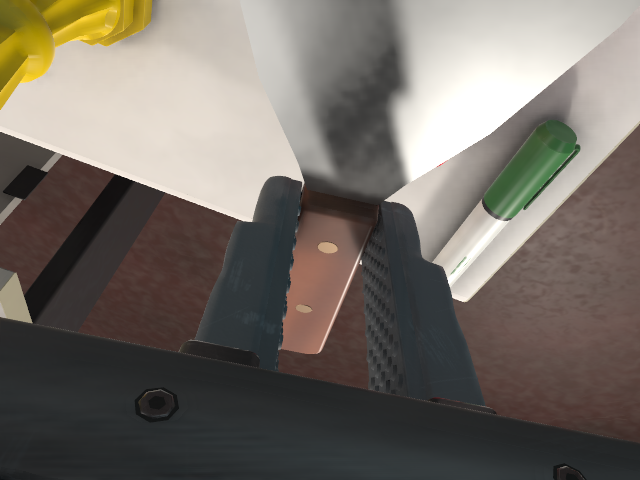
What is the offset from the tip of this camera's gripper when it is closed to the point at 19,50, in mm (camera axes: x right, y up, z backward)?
(-104, 57, -19)

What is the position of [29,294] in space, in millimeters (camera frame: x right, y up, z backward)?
(-391, -73, -692)

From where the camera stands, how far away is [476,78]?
0.10m

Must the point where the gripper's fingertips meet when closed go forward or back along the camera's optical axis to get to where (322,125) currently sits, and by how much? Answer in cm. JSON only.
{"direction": "back", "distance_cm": 3.4}

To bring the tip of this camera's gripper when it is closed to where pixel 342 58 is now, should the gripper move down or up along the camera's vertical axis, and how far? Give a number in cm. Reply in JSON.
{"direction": "up", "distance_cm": 3.0}

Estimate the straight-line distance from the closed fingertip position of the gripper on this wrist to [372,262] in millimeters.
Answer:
24

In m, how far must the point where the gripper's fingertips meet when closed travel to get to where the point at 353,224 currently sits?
0.02

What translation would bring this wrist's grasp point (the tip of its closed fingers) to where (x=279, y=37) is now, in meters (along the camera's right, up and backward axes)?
(-0.012, 0.033, 0.052)

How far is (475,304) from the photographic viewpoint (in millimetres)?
1517

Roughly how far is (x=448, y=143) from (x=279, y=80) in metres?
0.04

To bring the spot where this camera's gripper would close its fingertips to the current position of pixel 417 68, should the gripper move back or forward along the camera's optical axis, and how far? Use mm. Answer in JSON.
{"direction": "back", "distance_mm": 50}

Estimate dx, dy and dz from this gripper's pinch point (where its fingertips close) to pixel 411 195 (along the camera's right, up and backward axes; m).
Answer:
(0.044, 0.017, -0.117)

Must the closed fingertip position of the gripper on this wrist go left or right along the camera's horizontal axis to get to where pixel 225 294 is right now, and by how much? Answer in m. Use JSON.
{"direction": "left", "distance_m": 0.021}

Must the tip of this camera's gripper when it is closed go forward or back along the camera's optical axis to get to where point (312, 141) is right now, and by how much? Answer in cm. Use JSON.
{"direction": "back", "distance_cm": 3.0}

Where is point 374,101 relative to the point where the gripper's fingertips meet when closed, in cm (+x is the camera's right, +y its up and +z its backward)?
(0.8, 2.4, 4.2)

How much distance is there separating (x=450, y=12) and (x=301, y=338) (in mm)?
143

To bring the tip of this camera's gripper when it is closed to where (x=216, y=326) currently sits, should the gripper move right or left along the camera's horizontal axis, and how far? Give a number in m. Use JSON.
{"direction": "left", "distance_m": 0.022}

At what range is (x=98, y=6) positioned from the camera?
201 mm

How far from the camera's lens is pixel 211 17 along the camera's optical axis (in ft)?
0.73
